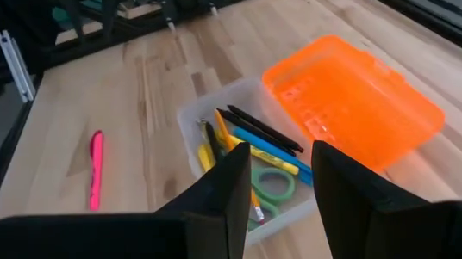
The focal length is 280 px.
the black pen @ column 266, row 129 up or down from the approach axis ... Down.
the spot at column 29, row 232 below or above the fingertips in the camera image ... Below.
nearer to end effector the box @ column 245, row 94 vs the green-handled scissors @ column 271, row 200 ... The green-handled scissors.
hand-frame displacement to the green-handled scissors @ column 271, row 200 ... Right by 0.8 cm, then down by 14.8 cm, then forward by 15.0 cm.
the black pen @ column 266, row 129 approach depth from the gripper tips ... 23.9 cm.
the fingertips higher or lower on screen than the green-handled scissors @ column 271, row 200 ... Higher.
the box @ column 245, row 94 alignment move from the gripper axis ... Left by 2.6 cm, then down by 8.2 cm.
